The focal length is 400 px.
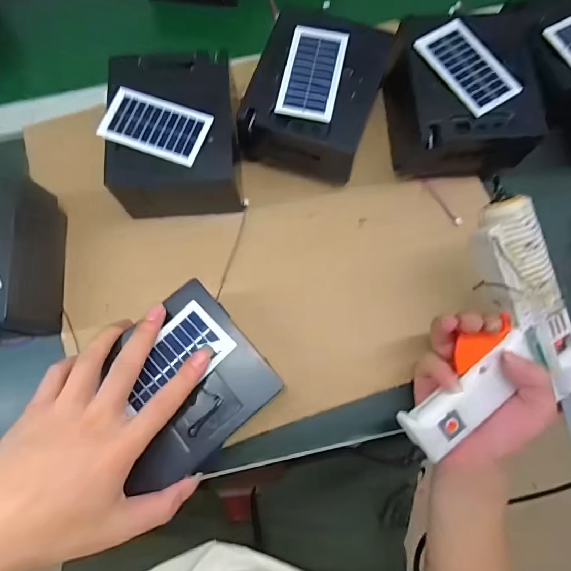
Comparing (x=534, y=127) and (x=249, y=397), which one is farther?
(x=534, y=127)

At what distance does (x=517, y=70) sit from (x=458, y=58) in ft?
0.190

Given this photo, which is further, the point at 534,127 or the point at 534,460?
the point at 534,460

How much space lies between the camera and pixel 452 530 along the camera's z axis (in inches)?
13.85

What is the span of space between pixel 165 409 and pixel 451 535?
273 millimetres

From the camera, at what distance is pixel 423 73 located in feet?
1.217

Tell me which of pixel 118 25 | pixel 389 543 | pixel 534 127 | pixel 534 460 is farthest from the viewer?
pixel 534 460

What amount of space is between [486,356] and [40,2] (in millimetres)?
777

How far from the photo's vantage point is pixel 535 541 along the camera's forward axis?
3.679 feet

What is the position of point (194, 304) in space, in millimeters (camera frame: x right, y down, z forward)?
(-73, 15, 320)

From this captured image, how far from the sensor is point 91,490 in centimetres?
25.0

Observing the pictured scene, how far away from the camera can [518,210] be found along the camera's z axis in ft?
0.996

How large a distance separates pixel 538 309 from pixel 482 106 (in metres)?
0.186

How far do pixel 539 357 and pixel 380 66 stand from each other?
0.293 m

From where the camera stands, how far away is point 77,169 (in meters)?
0.414

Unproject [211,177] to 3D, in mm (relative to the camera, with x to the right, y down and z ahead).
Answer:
(-73, -106, 393)

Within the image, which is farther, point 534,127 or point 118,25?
point 118,25

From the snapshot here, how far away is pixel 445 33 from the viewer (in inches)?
14.88

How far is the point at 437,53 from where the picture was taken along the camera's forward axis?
0.375 metres

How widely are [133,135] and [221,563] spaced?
0.468 metres

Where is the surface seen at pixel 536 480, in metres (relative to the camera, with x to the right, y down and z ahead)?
(0.631, 0.493, 1.027)

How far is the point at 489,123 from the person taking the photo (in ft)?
1.215

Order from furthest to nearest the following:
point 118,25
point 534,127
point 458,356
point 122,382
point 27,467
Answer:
1. point 118,25
2. point 534,127
3. point 458,356
4. point 122,382
5. point 27,467
